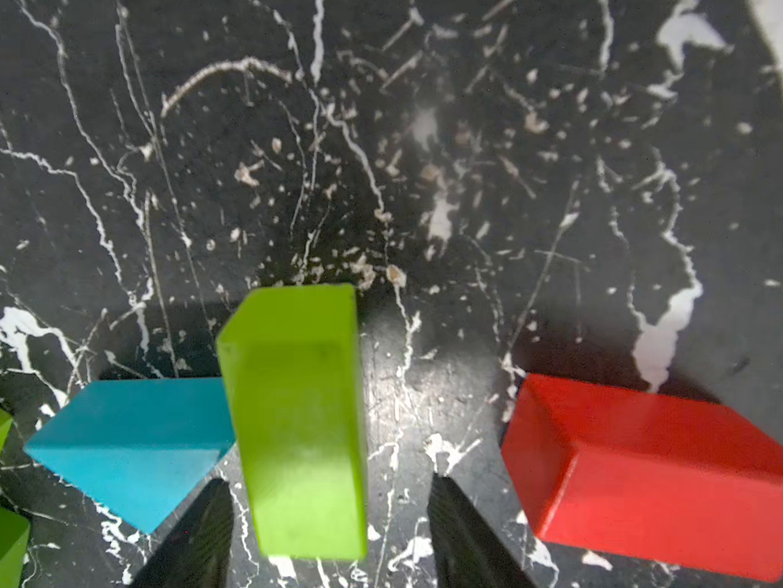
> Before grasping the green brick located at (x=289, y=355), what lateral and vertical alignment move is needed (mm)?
10 mm to the left, 39 mm up
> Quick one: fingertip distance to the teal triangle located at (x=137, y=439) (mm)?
Around 51 mm
